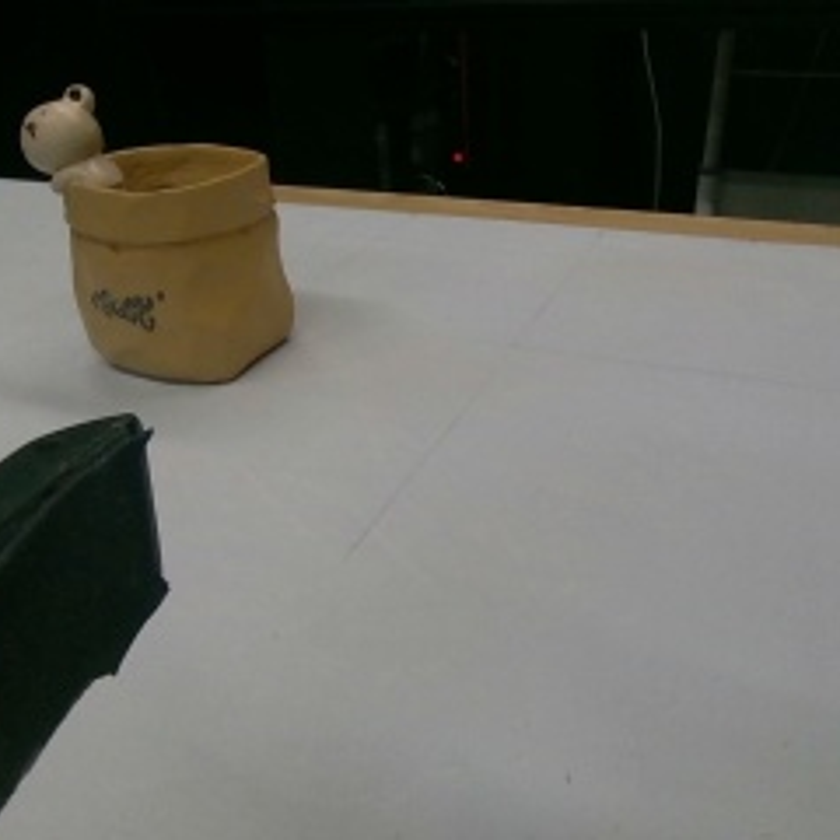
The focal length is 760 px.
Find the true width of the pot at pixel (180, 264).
Maybe 0.077 m.
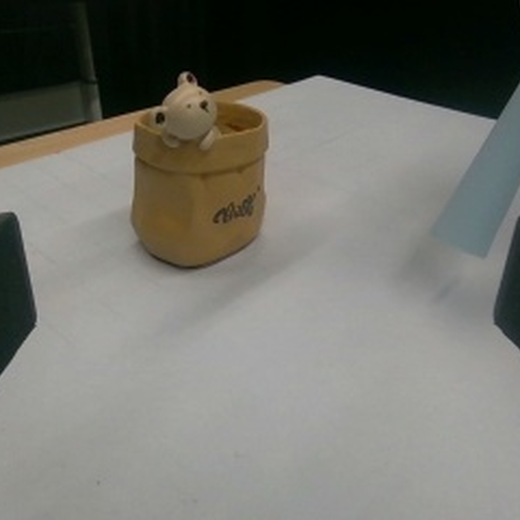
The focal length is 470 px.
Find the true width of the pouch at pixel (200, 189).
Maybe 0.073 m.
